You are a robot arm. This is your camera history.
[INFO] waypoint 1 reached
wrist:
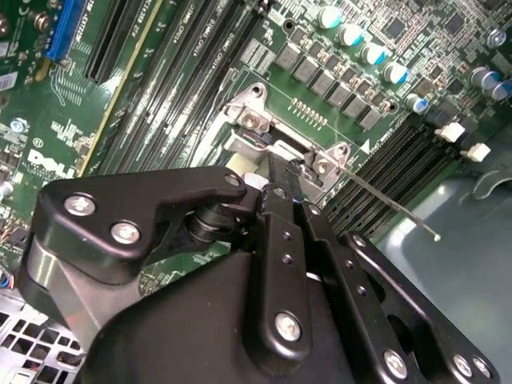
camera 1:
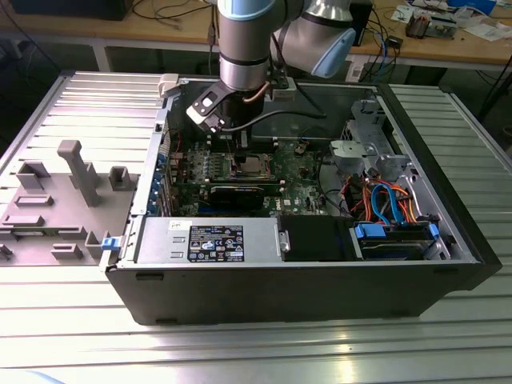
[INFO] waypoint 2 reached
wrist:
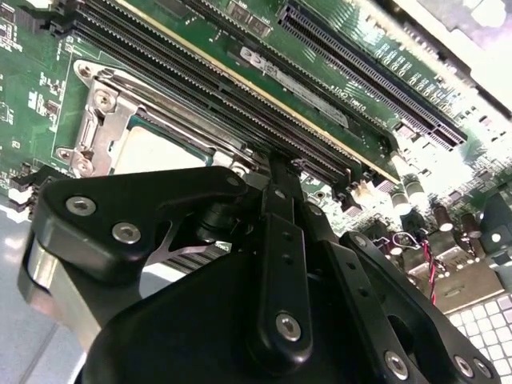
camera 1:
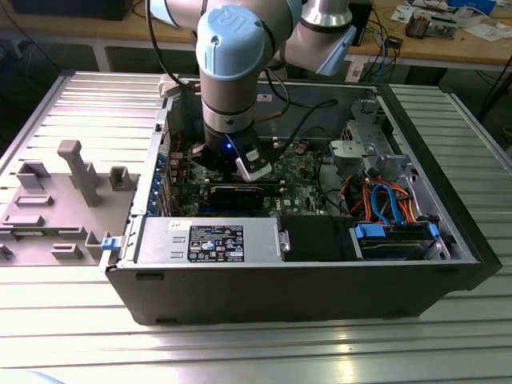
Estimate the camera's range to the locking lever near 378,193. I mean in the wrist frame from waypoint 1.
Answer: Maybe 0.182 metres.
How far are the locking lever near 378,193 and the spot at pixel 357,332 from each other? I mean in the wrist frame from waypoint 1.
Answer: About 0.125 metres.
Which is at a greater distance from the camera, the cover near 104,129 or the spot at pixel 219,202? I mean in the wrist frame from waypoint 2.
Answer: The cover near 104,129 is deeper.
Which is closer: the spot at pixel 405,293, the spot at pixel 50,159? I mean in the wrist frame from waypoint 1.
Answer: The spot at pixel 405,293 is closest.
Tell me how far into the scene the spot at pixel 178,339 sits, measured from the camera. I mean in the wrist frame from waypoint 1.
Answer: Somewhere near 0.056 metres.
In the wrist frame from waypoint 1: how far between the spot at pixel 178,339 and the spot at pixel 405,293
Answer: They're about 0.076 metres apart.
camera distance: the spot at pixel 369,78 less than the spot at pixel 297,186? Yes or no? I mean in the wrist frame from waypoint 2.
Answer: Yes
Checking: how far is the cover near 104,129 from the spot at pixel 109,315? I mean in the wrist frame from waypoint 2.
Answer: The distance is about 0.109 metres.
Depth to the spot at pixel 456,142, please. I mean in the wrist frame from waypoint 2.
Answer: Maybe 0.128 metres.
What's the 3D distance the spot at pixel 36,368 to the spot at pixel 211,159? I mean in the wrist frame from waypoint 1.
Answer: Roughly 0.214 metres.
